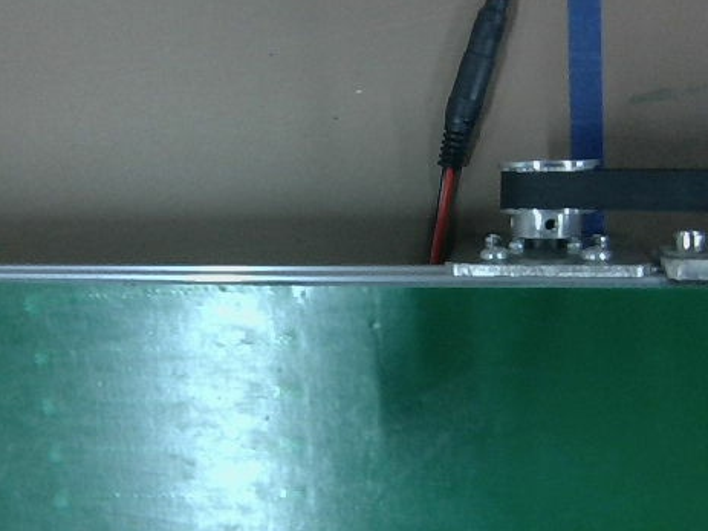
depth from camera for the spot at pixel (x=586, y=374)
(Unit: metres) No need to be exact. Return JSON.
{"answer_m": 0.17}
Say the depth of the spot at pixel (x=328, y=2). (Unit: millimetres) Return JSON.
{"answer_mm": 242}
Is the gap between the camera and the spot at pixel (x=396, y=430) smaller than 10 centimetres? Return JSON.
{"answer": false}
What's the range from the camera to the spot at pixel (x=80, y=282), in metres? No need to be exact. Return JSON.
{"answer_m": 0.20}
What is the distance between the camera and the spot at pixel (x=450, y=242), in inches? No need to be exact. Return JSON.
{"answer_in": 10}
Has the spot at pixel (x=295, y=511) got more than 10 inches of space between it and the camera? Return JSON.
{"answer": false}
